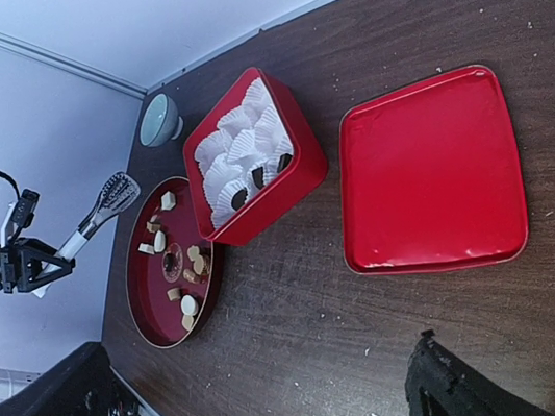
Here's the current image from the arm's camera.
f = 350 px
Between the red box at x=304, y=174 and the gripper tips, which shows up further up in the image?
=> the red box at x=304, y=174
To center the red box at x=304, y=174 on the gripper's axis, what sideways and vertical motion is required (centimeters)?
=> right: 5.4; down: 6.7
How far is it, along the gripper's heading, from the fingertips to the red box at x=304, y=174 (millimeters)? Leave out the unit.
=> 295
